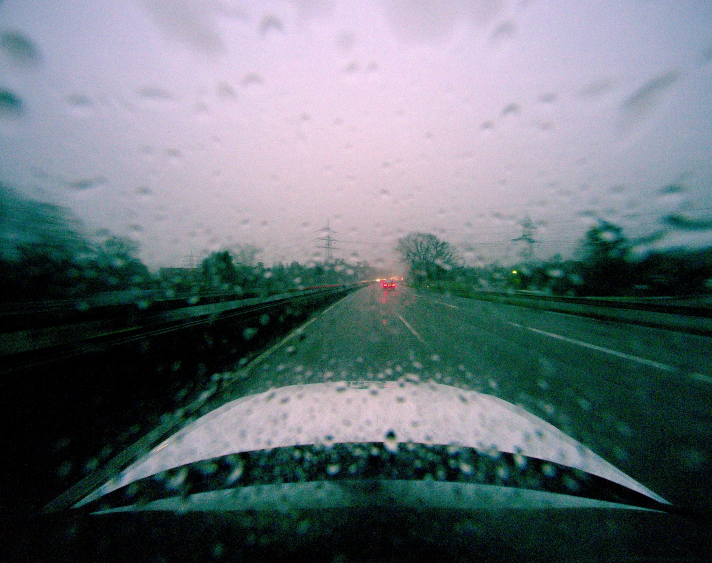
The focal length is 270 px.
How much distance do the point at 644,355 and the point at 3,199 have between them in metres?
28.4

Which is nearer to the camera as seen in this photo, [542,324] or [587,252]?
[542,324]

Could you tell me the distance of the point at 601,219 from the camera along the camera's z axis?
46489 millimetres

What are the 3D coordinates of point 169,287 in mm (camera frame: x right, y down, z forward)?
(-22119, 851, 30831)

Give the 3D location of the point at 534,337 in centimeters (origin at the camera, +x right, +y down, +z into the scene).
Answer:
(463, 152, 711)

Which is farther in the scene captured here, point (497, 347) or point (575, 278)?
point (575, 278)

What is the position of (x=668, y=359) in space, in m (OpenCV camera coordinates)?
(5.92, 1.51, 5.13)

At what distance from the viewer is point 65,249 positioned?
59.4ft

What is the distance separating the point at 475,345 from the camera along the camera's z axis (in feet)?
20.8

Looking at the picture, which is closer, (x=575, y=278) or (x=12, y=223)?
(x=12, y=223)

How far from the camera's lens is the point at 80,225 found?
18.3 m

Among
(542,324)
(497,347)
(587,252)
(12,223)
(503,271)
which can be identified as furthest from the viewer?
(503,271)

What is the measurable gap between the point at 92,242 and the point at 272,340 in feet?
71.1

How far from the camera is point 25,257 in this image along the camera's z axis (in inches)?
651

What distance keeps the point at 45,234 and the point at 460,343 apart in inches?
967

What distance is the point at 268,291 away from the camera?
962 centimetres

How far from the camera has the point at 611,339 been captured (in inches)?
273

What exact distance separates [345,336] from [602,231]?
5679 centimetres

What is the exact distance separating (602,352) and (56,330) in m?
9.22

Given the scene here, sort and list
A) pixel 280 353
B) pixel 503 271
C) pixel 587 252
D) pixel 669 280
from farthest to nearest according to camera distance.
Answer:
pixel 503 271, pixel 587 252, pixel 669 280, pixel 280 353

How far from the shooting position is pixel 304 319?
10.9 meters

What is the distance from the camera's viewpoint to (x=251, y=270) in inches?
2030

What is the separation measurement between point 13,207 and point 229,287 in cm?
2777
